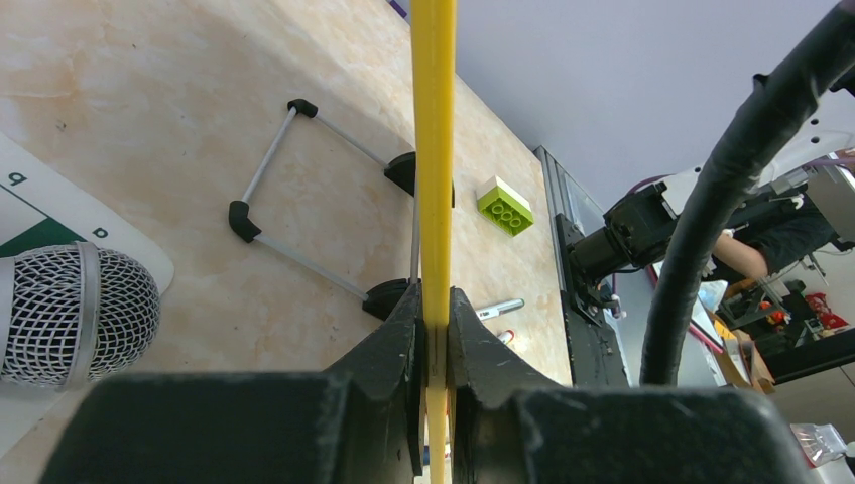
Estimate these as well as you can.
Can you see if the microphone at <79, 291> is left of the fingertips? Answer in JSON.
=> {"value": true}
